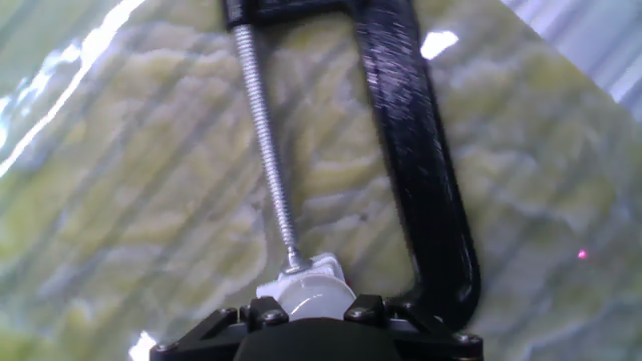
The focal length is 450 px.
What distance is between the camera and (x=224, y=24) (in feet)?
1.05

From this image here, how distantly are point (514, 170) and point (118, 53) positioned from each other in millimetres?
310

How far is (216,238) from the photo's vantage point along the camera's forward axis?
34.5 cm

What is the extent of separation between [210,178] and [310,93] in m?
0.10

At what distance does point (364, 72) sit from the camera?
337mm

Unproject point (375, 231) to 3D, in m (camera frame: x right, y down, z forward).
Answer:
(0.039, 0.041, 0.343)

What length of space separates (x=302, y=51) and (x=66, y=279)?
0.25 m

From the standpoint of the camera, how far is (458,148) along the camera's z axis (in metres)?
0.34

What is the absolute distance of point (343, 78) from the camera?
0.34 metres

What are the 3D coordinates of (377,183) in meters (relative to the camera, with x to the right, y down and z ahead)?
(0.040, 0.005, 0.343)

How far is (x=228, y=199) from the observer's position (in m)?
0.34

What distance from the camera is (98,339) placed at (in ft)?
1.14

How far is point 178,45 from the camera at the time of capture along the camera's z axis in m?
0.34

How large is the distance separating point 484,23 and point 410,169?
0.405 ft

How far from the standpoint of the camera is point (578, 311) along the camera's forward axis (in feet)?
1.12

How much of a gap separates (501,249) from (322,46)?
0.20m

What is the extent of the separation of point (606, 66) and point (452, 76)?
0.12m

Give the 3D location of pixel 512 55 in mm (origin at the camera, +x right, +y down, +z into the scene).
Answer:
(140, -90, 340)
